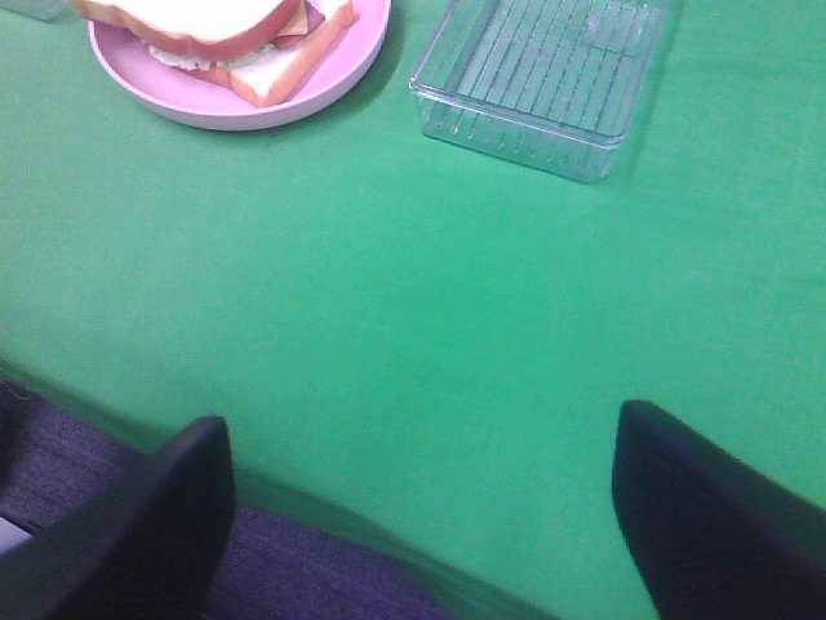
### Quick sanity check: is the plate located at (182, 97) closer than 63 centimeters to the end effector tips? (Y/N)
Y

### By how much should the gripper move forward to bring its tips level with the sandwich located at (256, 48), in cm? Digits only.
35.0

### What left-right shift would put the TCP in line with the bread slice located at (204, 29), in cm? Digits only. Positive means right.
-12.4

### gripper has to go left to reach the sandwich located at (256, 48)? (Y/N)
Y

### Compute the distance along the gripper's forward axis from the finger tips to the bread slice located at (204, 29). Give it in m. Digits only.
0.342

